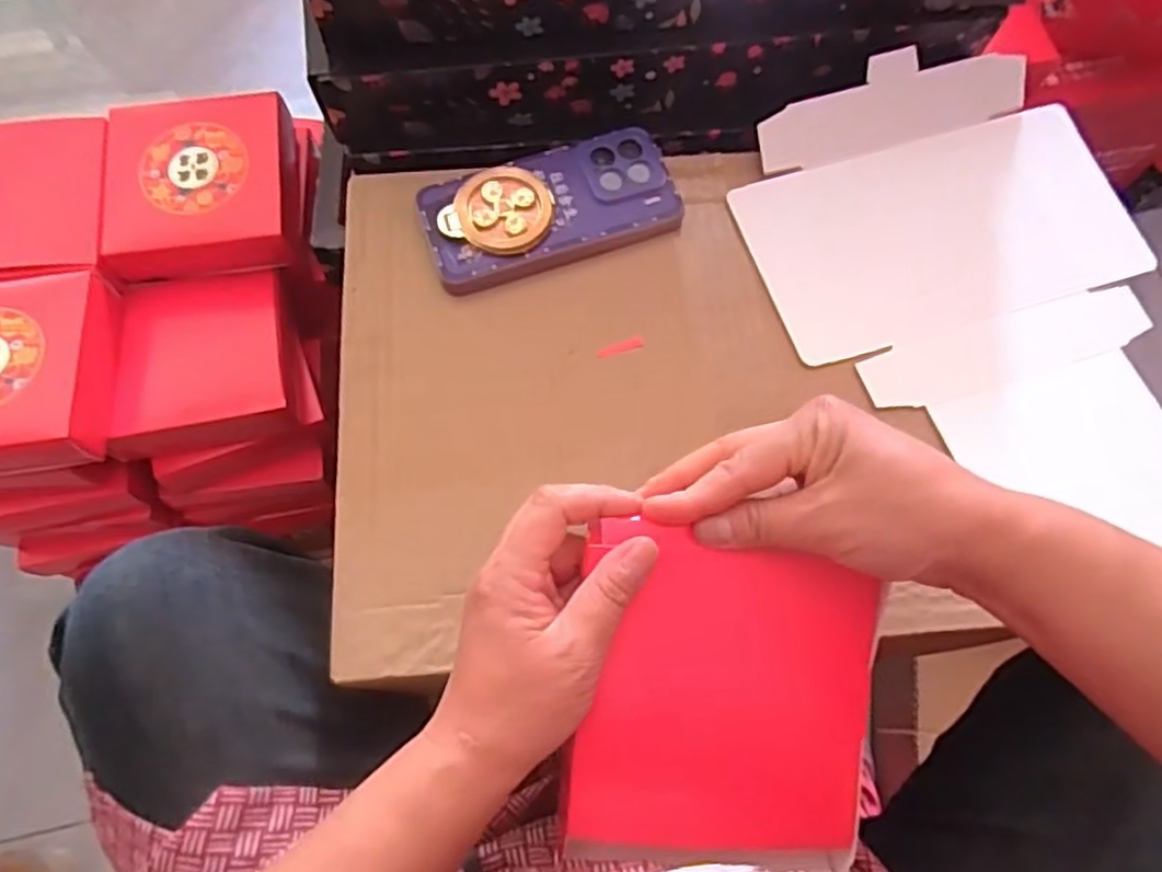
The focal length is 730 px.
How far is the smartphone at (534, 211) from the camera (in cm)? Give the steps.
Edge pixels: (430, 249), (670, 176)
True size parallel to the image plane ≈ 15.1 cm
Size in the image = √((670 - 430)² + (249 - 176)²) = 251 px
Distance = focal length · true size / size in the image = 730 · 15.1 / 251 = 43.9 cm
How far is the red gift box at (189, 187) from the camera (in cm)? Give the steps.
Edge pixels: (102, 189), (298, 189)
True size parallel to the image plane ≈ 14.9 cm
Size in the image = 298 - 102 = 196 px
Distance = focal length · true size / size in the image = 730 · 14.9 / 196 = 55.5 cm
